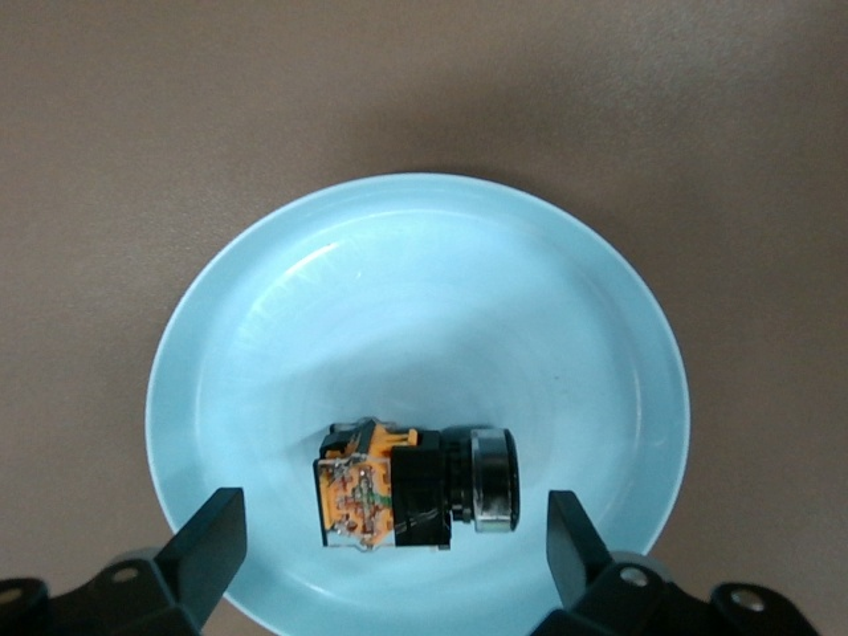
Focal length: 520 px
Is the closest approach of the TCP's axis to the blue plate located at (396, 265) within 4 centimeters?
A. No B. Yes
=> A
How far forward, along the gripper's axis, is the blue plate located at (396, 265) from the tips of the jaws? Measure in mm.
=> 18 millimeters
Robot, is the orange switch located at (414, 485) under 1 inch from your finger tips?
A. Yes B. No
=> A
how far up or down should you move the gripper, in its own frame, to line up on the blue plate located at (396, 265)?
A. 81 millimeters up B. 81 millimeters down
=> A
